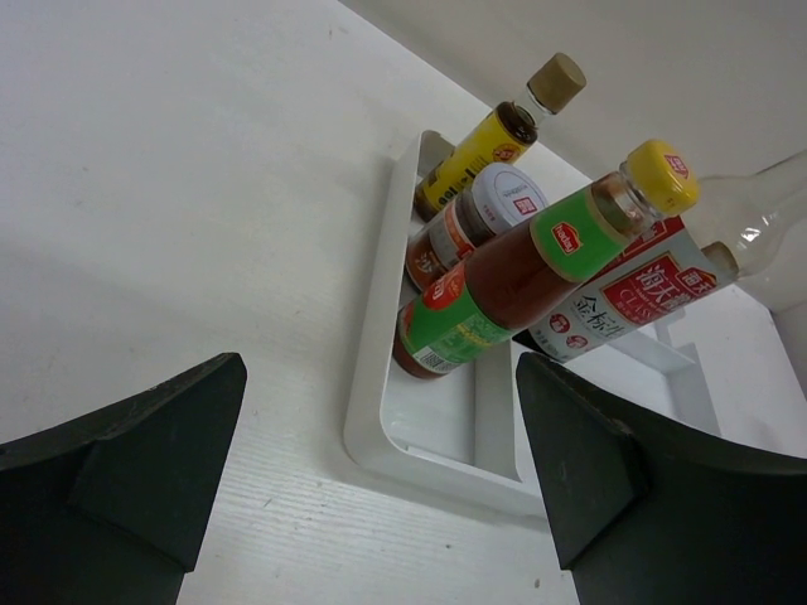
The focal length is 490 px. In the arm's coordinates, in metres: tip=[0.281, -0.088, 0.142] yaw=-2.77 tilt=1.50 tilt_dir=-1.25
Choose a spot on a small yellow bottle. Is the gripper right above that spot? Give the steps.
Small yellow bottle: pixel (506, 132)
Where the gripper would land: (237, 471)
Error right in the picture ≈ 0.108 m
Error up in the picture ≈ 0.217 m
Picture right, in the arm's axes = (cos(yaw), sin(yaw)) = (cos(-2.77), sin(-2.77)) = (-0.932, -0.363)
Picture up, in the arm's axes = (-sin(yaw), cos(yaw)) = (0.363, -0.932)
Move = error right · picture right + error up · picture up = 0.108 · (-0.932, -0.363) + 0.217 · (0.363, -0.932) = (-0.022, -0.241) m
Target = tip + move = (0.281, -0.088) + (-0.022, -0.241) = (0.259, -0.329) m
Length of the move = √((-0.022)² + (-0.241)²) = 0.242 m
Lined up (within 0.02 m)? 0.242 ≥ 0.02, so no
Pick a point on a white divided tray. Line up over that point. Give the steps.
White divided tray: pixel (449, 435)
Where the gripper would land: (237, 471)
Error right in the picture ≈ 0.132 m
Error up in the picture ≈ 0.043 m
Picture right, in the arm's axes = (cos(yaw), sin(yaw)) = (cos(-2.77), sin(-2.77)) = (-0.932, -0.363)
Picture up, in the arm's axes = (-sin(yaw), cos(yaw)) = (0.363, -0.932)
Move = error right · picture right + error up · picture up = 0.132 · (-0.932, -0.363) + 0.043 · (0.363, -0.932) = (-0.107, -0.088) m
Target = tip + move = (0.281, -0.088) + (-0.107, -0.088) = (0.174, -0.176) m
Length of the move = √((-0.107)² + (-0.088)²) = 0.139 m
Lined up before the move (within 0.02 m)? 0.139 ≥ 0.02, so no
